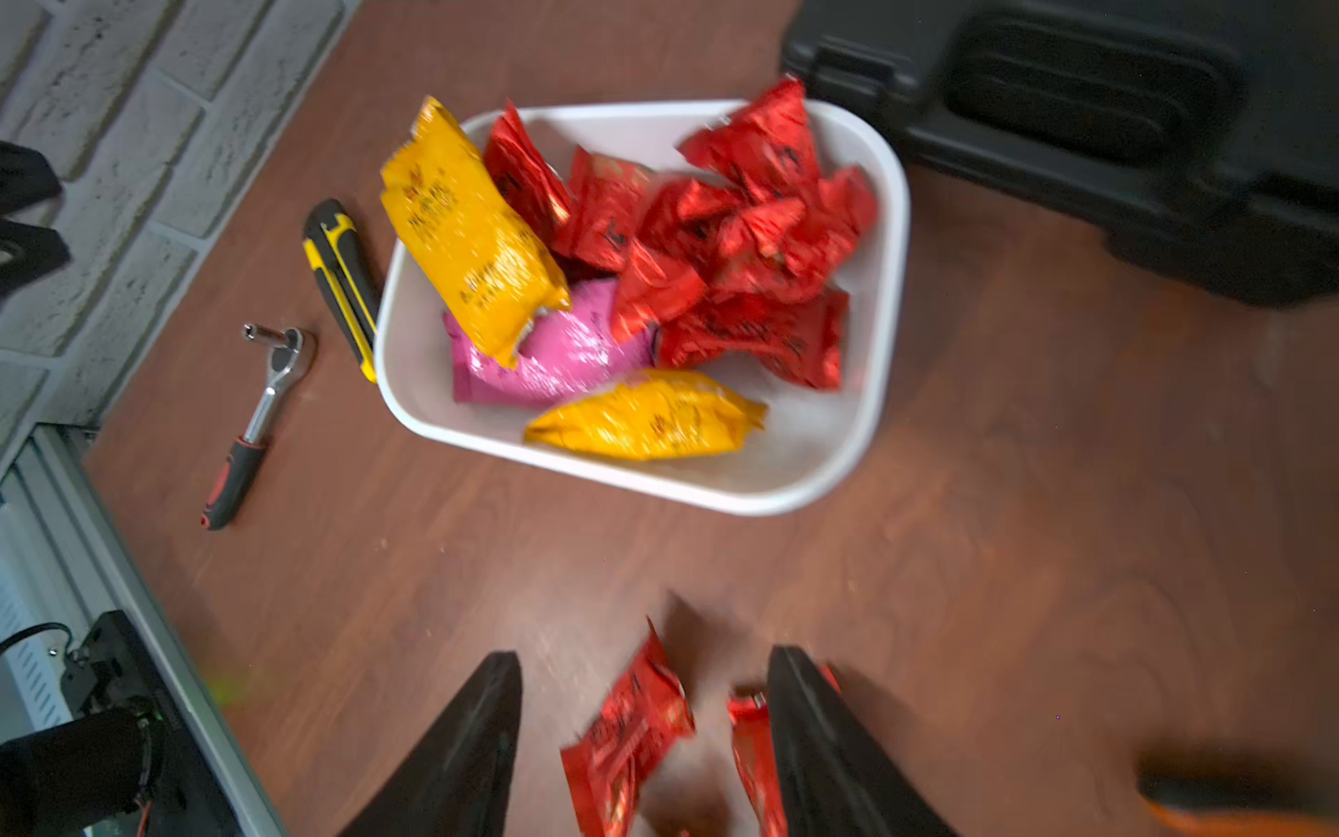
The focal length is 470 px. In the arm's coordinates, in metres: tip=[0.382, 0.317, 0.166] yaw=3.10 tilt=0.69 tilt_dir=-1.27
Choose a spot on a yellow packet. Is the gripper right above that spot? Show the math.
Yellow packet: pixel (490, 268)
Where the gripper would land: (731, 574)
Gap right in the picture: about -0.100 m
Gap up in the picture: about 0.134 m
Picture right, in the arm's axes = (cos(yaw), sin(yaw)) = (cos(3.10), sin(3.10)) = (-0.999, 0.042)
Picture up, in the arm's axes = (-sin(yaw), cos(yaw)) = (-0.042, -0.999)
Move = gap right * picture right + gap up * picture up = -0.100 * (-0.999, 0.042) + 0.134 * (-0.042, -0.999) = (0.094, -0.138) m
New position = tip + move = (0.382, 0.317) + (0.094, -0.138) = (0.476, 0.179) m
Length of the move = sqrt(0.094^2 + (-0.138)^2) = 0.167 m
Lined up (within 0.02 m)? 0.167 >= 0.02, so no
